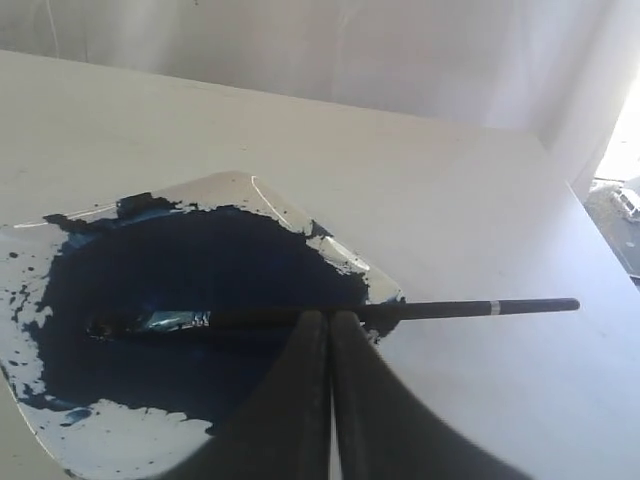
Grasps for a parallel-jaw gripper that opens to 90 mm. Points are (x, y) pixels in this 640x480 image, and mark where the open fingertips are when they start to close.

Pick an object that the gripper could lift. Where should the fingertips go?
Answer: [[220, 299], [234, 361]]

